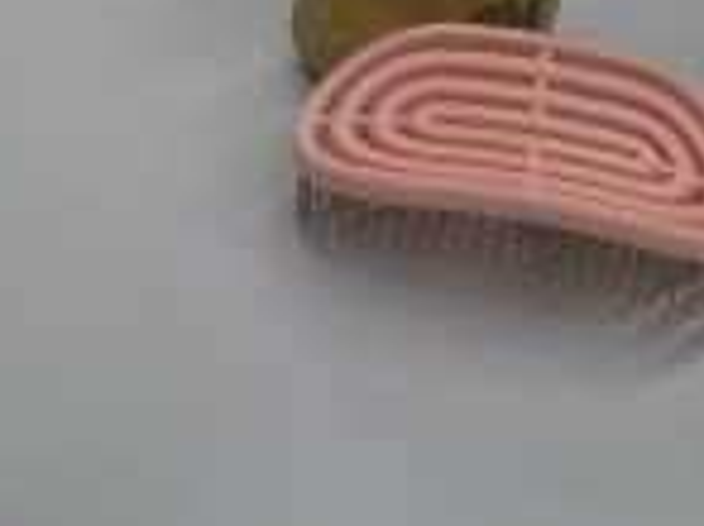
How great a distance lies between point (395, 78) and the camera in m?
0.269

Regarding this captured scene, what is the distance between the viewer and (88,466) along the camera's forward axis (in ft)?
0.654

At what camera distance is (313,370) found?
0.748ft

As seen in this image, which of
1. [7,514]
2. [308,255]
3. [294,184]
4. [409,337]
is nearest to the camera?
[7,514]

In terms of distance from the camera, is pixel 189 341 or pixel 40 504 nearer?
pixel 40 504

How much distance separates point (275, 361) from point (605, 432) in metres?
0.073

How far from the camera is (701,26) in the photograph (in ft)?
1.349

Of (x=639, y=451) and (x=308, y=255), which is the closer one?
(x=639, y=451)

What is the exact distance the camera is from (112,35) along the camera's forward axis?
0.351 meters

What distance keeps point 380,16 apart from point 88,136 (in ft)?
0.297

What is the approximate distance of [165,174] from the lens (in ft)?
0.939

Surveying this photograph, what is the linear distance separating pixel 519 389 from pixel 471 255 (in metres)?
0.047

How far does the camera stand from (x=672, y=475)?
21.3 cm

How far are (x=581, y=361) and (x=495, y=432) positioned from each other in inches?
1.36

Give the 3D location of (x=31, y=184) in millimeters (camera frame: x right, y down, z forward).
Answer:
(-85, -21, 277)

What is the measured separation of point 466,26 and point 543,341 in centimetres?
8.9

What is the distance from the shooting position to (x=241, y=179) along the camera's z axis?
28.9cm

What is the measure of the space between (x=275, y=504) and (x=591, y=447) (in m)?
0.069

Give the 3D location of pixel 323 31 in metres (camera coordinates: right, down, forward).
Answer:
(-0.009, -0.070, 0.318)

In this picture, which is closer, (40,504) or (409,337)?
(40,504)

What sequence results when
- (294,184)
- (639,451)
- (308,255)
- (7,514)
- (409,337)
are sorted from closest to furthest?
(7,514) < (639,451) < (409,337) < (308,255) < (294,184)

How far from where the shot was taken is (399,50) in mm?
275

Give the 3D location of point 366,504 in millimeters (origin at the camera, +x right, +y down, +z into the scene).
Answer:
(3, 47, 199)
